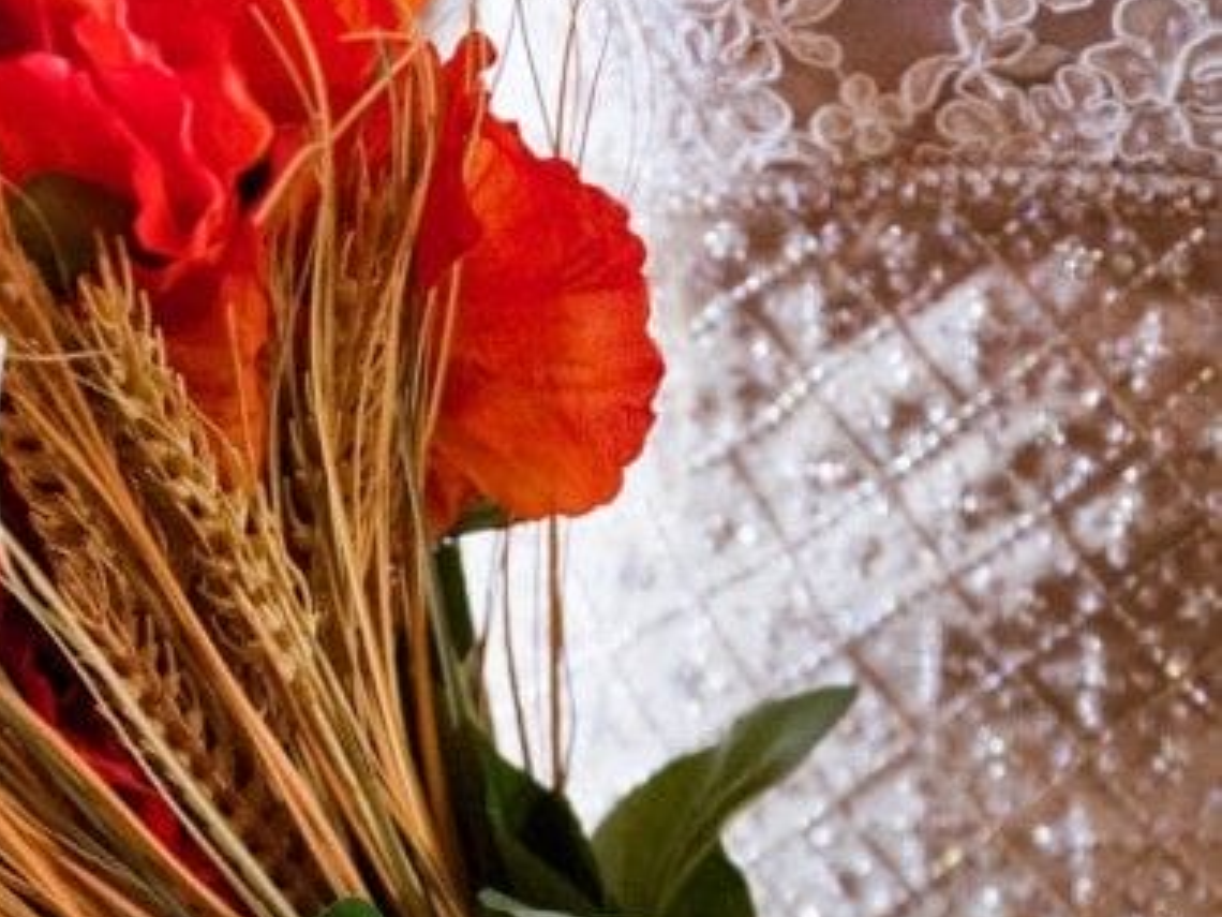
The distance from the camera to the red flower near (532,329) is 71.7 cm.
